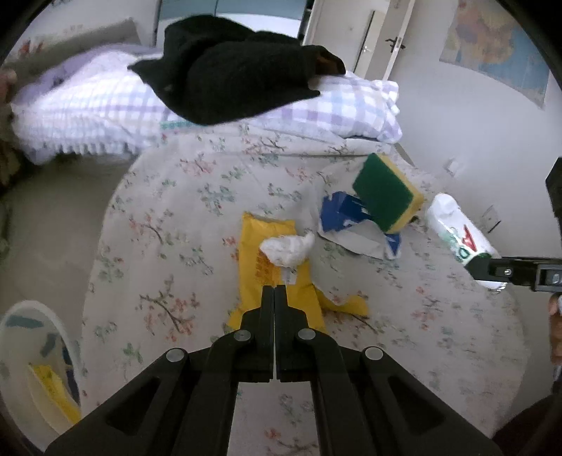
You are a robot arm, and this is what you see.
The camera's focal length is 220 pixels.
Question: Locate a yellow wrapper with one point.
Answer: (272, 270)

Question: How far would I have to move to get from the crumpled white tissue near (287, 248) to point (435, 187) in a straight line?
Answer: 43.0 centimeters

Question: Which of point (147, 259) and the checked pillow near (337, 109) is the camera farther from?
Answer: the checked pillow near (337, 109)

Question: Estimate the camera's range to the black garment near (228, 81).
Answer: 26.3 centimeters

